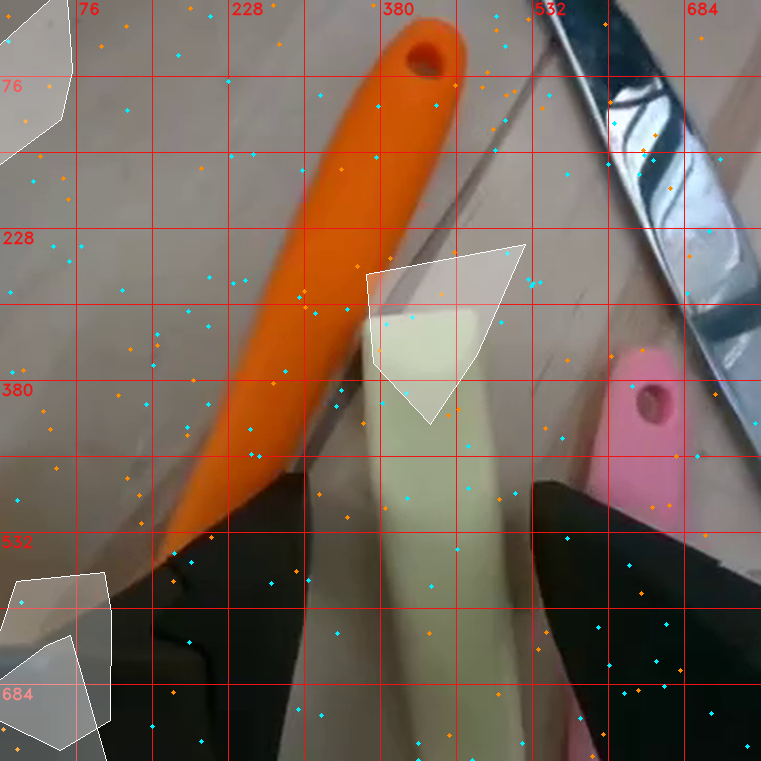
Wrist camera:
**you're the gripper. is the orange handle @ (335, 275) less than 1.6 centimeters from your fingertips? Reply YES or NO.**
NO.

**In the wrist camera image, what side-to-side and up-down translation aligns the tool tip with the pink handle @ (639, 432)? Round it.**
3 centimeters to the right; 1 centimeter up.

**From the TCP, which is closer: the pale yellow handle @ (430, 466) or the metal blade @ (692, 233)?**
The pale yellow handle.

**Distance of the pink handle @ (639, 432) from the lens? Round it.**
11 centimeters.

